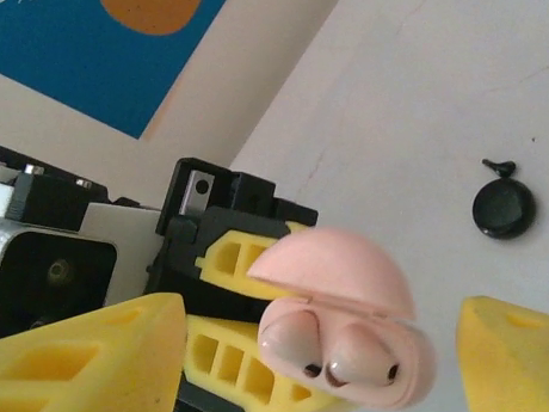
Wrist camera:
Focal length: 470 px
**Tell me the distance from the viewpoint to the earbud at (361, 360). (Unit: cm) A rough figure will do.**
11 centimeters.

